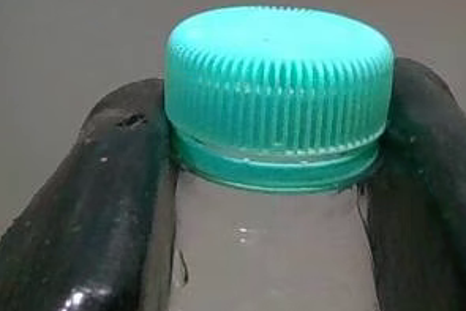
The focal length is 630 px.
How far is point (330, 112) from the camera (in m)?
0.073
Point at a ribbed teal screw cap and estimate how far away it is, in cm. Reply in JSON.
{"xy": [275, 92], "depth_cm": 7.2}
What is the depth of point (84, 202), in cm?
6.4
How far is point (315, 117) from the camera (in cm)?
7.3
